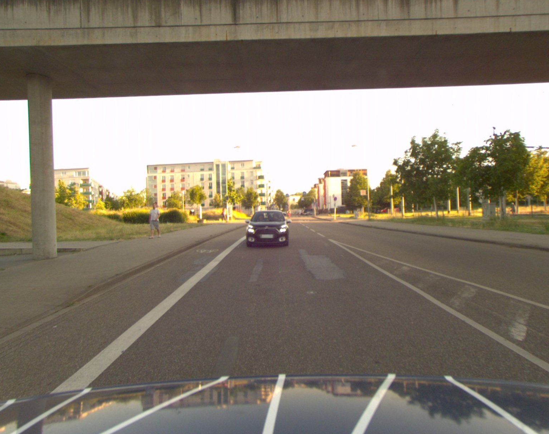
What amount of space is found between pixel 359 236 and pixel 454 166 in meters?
12.4

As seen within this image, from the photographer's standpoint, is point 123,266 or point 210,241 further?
point 210,241

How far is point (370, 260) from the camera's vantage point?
9911 millimetres

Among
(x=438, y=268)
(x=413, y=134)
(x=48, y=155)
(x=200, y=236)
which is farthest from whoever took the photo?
(x=413, y=134)

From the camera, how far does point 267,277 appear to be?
779 centimetres

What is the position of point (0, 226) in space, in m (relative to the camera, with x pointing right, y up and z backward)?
(-14.01, -0.50, -17.05)

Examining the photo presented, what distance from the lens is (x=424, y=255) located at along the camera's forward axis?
10812 mm

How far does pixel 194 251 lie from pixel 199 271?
401 centimetres

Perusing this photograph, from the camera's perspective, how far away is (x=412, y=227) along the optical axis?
22695 mm

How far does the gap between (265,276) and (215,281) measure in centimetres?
122

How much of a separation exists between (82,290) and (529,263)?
445 inches

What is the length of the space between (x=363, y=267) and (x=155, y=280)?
5320 mm

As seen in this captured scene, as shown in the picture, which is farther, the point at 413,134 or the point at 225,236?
the point at 413,134

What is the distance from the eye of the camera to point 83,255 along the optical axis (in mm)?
11496

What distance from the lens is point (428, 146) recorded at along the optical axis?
86.5 ft

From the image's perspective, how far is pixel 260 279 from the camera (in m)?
7.69

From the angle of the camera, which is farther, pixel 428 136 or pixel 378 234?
pixel 428 136

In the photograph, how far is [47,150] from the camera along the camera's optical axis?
9.95m

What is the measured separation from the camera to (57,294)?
250 inches

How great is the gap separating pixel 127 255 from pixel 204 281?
15.8 feet

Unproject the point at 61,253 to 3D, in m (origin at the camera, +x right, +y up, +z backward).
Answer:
(-7.43, -1.27, -11.56)

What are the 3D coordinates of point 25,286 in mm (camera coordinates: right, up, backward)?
(-5242, -1454, -7005)

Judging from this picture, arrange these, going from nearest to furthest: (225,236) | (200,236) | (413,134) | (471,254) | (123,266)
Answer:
(123,266), (471,254), (200,236), (225,236), (413,134)
